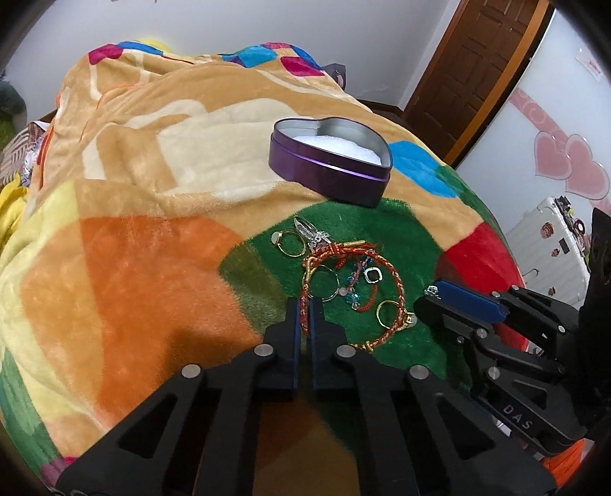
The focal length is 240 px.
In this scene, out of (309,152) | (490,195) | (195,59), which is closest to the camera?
(309,152)

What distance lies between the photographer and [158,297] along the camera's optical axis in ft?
0.270

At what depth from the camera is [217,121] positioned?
20.7 centimetres

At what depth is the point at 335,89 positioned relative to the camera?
0.551 meters

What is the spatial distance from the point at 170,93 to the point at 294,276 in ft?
0.852

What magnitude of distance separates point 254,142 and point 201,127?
6.1 centimetres

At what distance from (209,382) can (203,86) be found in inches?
11.67

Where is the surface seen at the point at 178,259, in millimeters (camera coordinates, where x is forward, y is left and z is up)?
(111, 67, -7)

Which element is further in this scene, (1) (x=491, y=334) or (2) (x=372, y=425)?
(1) (x=491, y=334)

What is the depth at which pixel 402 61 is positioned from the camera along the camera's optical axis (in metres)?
1.389

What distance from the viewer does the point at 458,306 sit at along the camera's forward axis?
0.135m

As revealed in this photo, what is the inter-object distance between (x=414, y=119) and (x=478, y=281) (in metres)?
2.174

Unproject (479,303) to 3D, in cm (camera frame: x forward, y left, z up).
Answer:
(12.2, -11.6, -3.8)

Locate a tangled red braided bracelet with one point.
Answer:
(400, 287)

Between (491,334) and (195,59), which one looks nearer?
(491,334)

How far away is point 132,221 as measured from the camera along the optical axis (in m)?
0.109

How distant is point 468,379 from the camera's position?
0.352 ft

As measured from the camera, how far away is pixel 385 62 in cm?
137.5
